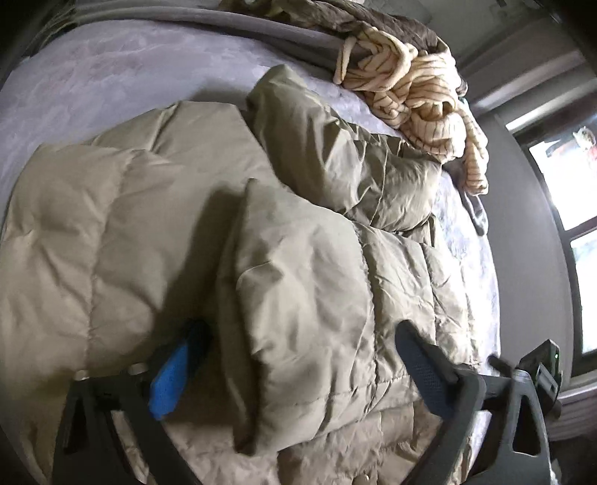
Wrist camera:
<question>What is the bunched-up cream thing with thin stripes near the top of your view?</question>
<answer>It looks like a crumpled striped piece of clothing or knitted fabric.</answer>
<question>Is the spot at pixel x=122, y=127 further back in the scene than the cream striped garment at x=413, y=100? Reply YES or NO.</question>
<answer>NO</answer>
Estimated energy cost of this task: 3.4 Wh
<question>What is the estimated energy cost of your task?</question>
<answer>3.4 Wh</answer>
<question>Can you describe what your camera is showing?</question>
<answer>A quilted beige padded garment lies spread on a pale grey surface, with my dark gripper fingers in front of it, other bunched fabrics behind it and a bright window to the right.</answer>
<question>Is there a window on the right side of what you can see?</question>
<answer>Yes, there is.</answer>
